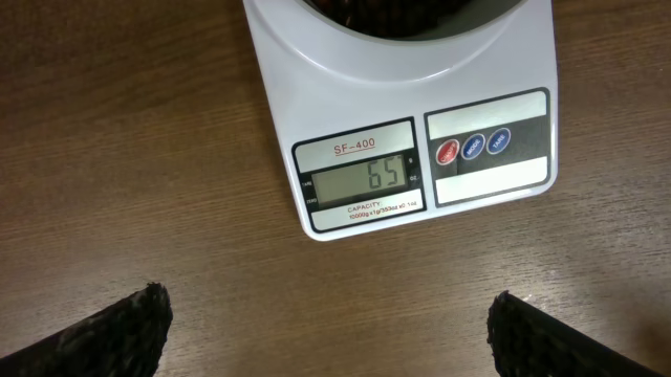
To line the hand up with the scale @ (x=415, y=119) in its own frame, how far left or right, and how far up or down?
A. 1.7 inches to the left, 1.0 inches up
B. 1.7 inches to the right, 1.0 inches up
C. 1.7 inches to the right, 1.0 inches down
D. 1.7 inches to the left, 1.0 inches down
B
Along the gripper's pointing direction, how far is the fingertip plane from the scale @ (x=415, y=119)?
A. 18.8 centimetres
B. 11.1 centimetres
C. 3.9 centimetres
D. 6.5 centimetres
B
